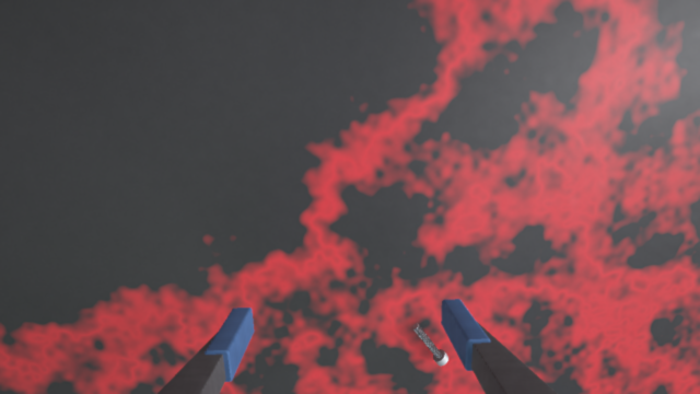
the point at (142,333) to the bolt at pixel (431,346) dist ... 15.4 centimetres.
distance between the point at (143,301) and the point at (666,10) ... 29.4 centimetres.
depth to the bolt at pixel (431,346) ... 16.6 centimetres.
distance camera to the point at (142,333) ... 15.8 centimetres.
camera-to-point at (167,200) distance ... 14.5 centimetres.
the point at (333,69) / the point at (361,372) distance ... 16.3 centimetres.
